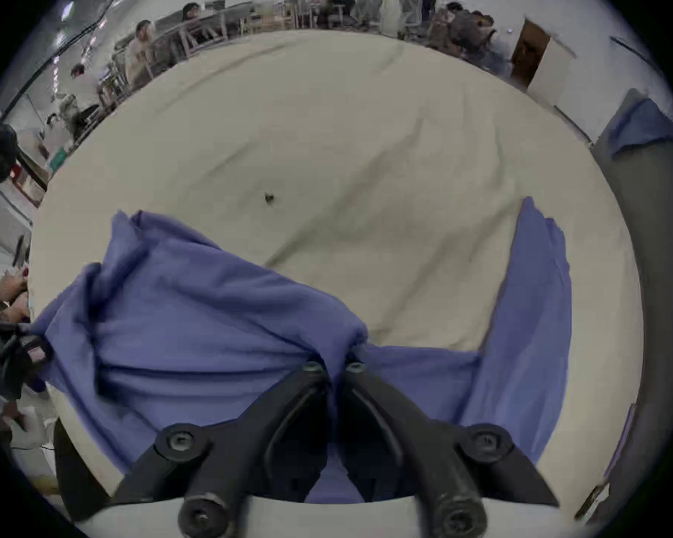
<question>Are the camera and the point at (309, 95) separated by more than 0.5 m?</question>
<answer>No.</answer>
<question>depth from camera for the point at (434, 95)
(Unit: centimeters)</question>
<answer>Around 27.1 cm.</answer>
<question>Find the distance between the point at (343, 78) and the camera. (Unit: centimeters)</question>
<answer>Around 27.2 cm.</answer>
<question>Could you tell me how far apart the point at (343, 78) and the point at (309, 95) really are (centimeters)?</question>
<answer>Around 8.2 cm.</answer>
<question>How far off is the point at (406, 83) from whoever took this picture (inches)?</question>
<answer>Around 10.8 in.</answer>
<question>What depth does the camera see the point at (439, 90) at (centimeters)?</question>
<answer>Around 27.4 cm.</answer>
